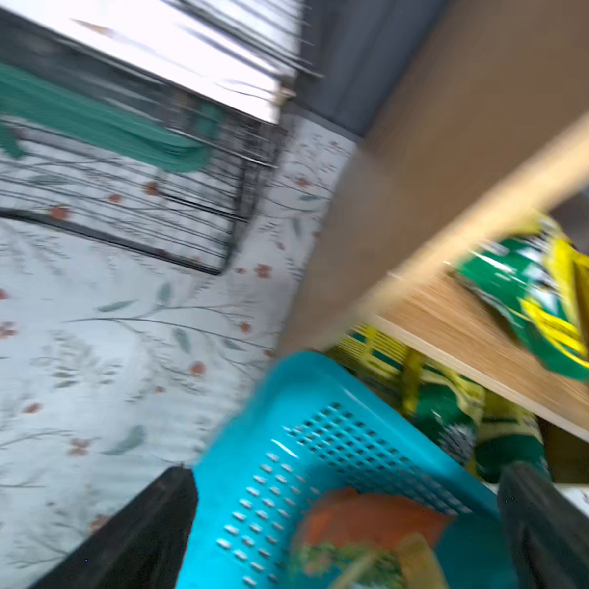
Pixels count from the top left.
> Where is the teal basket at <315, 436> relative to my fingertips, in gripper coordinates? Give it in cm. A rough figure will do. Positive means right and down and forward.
-2, 13, 13
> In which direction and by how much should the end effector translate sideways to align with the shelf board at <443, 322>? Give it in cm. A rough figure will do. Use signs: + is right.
6
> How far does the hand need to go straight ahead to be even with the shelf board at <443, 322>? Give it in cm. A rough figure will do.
10
